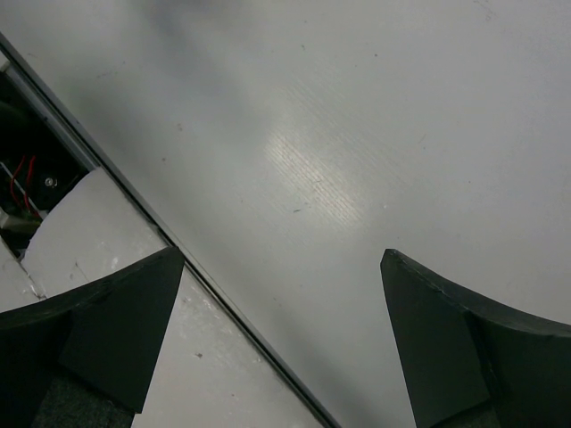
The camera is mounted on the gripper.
Q1. Determine the distance from point column 537, row 58 to point column 325, row 385.
A) 32 inches
B) 14 inches
C) 21 inches
D) 10 inches
A1. B) 14 inches

Q2. Estimate, in the real 3D scene, the distance from point column 181, row 281 to point column 205, row 383.
A) 4 inches
B) 2 inches
C) 1 inch
A2. A) 4 inches

Q3. Compute the depth of point column 35, row 65 in camera coordinates.
A) 38 inches
B) 81 inches
C) 17 inches
A3. C) 17 inches

Q4. what is distance of point column 388, row 35 to the camera
A) 14 inches
B) 25 inches
A4. A) 14 inches

Q5. I want to know how far point column 475, row 79 is from the camera.
A) 9 inches
B) 6 inches
C) 19 inches
D) 13 inches
A5. D) 13 inches

